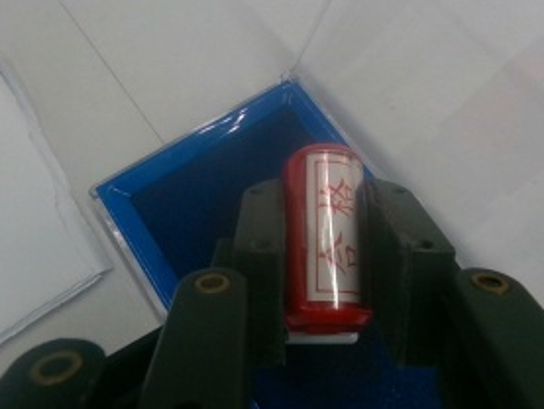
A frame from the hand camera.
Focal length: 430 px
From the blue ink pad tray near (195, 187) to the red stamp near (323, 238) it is 6.8 cm.
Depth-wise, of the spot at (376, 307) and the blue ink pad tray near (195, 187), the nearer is the spot at (376, 307).
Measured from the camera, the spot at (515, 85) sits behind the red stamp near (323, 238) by 9.2 cm.
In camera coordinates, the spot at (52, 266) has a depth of 14.8 cm.
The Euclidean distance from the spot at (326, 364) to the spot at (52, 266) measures 9.7 cm.
